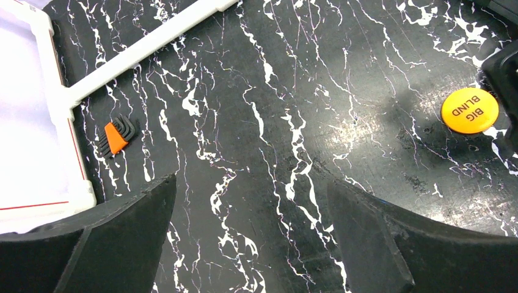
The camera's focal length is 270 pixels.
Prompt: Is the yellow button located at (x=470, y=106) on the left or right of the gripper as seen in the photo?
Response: My answer: right.

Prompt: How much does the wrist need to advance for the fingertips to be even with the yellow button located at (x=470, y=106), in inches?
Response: Estimated 5.0 inches.

